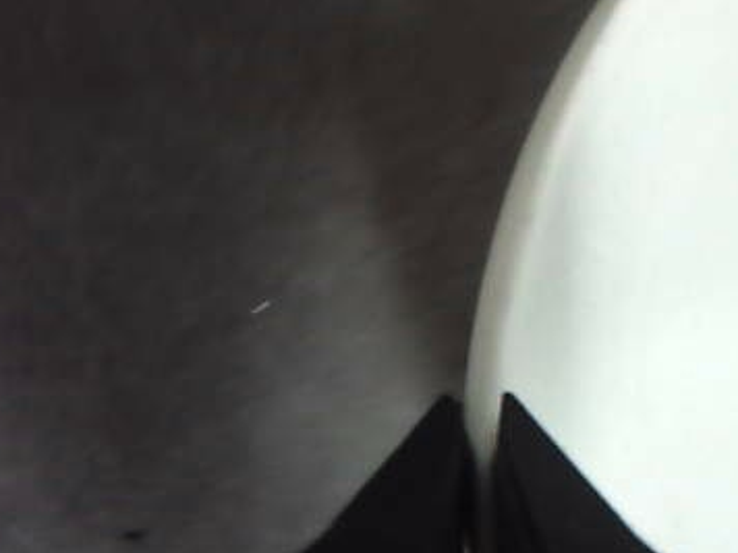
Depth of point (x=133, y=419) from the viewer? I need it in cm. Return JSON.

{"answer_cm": 18.5}

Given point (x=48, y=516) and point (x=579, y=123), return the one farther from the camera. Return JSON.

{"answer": "point (x=48, y=516)"}

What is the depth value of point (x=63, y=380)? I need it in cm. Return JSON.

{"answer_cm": 18.2}

